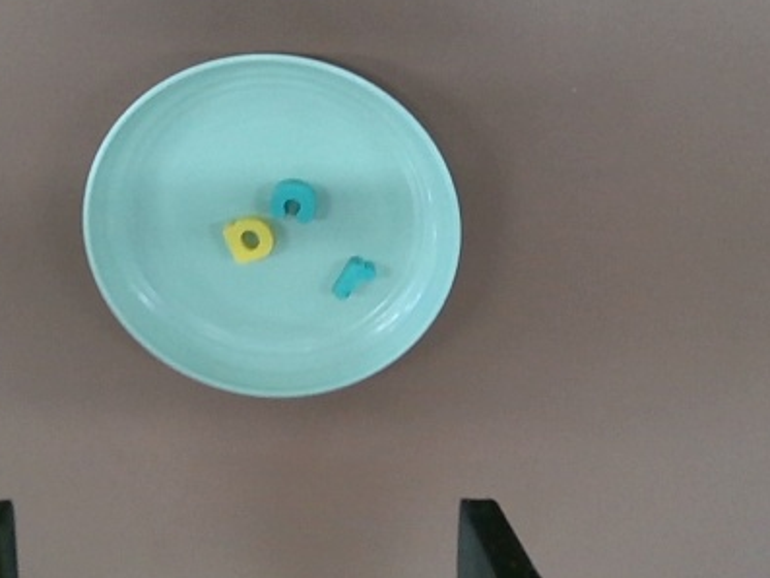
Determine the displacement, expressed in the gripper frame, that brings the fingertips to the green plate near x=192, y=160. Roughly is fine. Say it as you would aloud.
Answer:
Left four centimetres, up eight centimetres and forward twenty-four centimetres.
